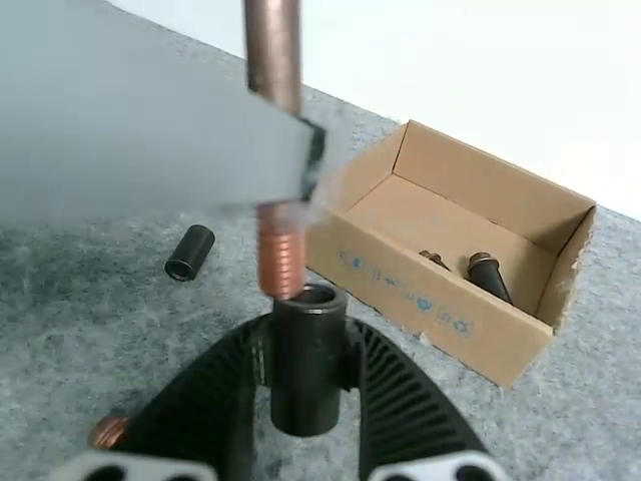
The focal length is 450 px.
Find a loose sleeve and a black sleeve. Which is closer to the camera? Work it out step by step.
Loose sleeve: at (188, 254), depth ~ 25.6 cm
Black sleeve: at (305, 372), depth ~ 11.0 cm
Compare the depths: 11.0 < 25.6
Closer to the camera: black sleeve
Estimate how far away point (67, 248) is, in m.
0.262
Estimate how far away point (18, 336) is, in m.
0.215
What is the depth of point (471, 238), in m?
0.335
